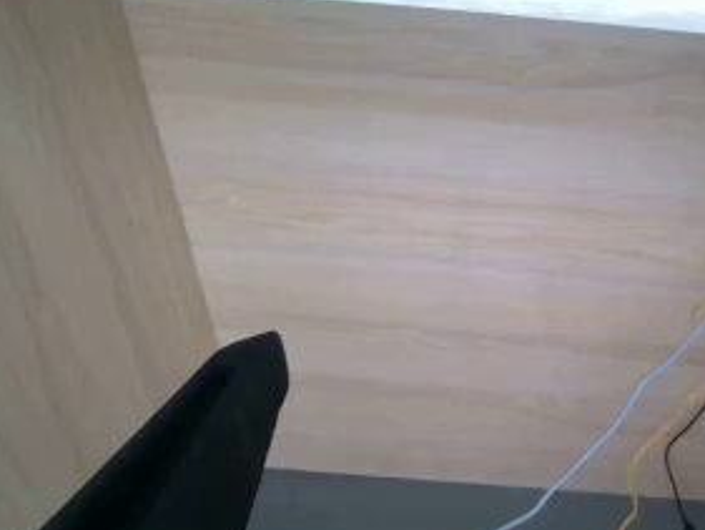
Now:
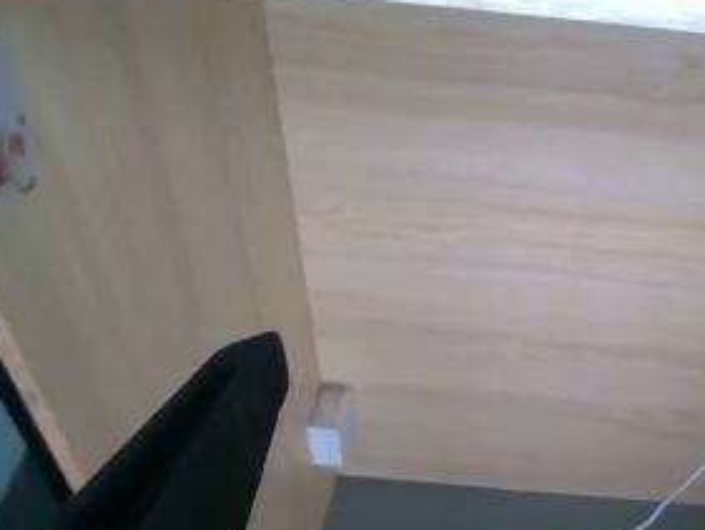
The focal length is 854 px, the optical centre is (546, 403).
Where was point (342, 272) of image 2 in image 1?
[232, 262]
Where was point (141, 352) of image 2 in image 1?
out of view
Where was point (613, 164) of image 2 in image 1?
[483, 150]
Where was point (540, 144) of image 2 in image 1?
[408, 131]
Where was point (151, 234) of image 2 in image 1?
out of view
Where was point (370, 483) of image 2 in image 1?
[286, 474]
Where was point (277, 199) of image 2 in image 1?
[150, 189]
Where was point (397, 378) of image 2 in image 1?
[300, 368]
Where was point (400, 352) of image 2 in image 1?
[299, 342]
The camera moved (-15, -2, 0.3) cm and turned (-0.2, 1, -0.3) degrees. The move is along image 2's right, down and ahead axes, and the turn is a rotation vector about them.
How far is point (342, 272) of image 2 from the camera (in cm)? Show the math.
Same point in image 1: (232, 262)
Lens distortion: small
Without the rotation = (232, 262) rotated by (0.2, -1, 0.3) degrees = (216, 256)
Disparity in x = 216 − 342 = -126 px
Pixels from centre = 216 − 546 = -330 px
Depth = (focal length × move right − pixels from centre × move ahead) ÷ disparity = (854 × (-15) − (-330) × 0.3) ÷ (-126) = (-12810 − (-99)) ÷ (-126) = -12711 ÷ (-126) = 100.9 cm
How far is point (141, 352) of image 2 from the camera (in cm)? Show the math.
Same point in image 1: out of view, so can't triangulate
Estimated depth ≈ 60.8 cm
